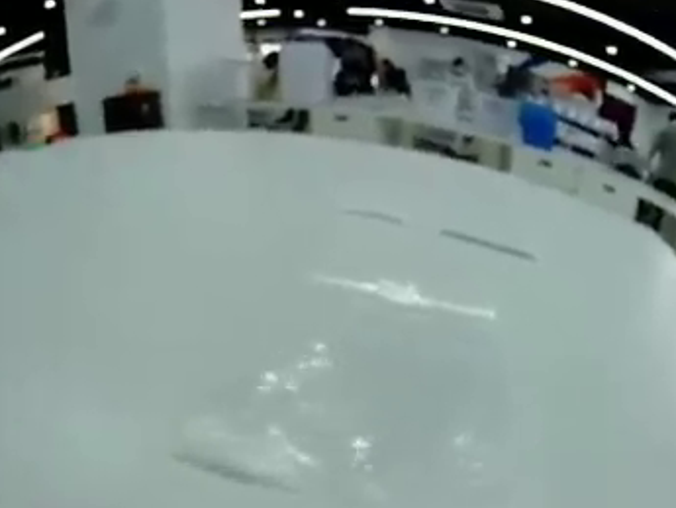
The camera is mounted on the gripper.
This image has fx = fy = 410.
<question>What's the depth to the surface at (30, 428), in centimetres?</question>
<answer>16.6 centimetres</answer>
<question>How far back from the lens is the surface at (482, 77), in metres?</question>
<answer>4.783 metres</answer>
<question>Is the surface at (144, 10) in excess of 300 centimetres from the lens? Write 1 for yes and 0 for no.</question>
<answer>0</answer>
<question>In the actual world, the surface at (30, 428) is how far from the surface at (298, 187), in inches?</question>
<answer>20.2 inches</answer>
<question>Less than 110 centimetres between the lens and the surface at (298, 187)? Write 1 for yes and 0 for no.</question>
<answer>1</answer>
